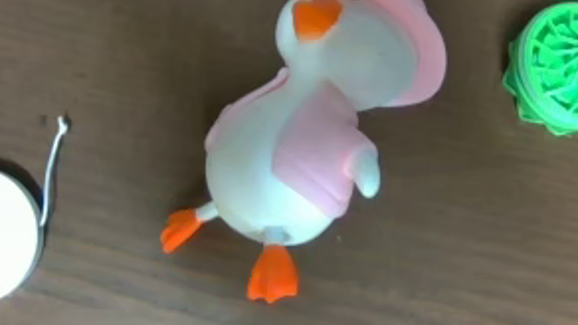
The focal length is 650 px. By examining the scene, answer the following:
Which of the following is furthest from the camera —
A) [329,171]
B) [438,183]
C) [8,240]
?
[438,183]

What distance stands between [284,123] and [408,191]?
0.072 m

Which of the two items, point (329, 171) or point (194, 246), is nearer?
point (329, 171)

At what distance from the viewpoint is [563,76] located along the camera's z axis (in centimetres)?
24.4

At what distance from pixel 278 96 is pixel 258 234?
4.8cm

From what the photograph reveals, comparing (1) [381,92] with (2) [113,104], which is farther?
(2) [113,104]

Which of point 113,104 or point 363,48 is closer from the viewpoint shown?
point 363,48

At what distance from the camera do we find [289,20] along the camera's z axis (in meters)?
0.230

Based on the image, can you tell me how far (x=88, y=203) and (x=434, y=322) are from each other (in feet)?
0.465

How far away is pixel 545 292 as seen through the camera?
255 mm

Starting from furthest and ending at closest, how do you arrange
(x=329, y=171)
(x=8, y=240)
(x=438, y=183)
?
(x=438, y=183), (x=8, y=240), (x=329, y=171)

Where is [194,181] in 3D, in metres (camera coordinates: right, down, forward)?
(-0.036, 0.007, 0.255)

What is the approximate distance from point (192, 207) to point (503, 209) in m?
0.126

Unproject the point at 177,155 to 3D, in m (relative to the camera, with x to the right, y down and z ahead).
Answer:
(-0.043, -0.003, 0.256)

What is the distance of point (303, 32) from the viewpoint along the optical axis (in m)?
0.223

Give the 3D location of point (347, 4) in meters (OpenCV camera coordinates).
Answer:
(0.021, -0.054, 0.221)

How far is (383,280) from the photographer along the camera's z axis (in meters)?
0.253

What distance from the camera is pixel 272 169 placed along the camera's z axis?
0.209 m

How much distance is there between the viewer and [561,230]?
260 millimetres

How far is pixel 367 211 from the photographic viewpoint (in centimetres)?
25.7

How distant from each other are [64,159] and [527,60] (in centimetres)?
18.3

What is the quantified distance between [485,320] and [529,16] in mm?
132

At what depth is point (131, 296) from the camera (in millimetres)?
247
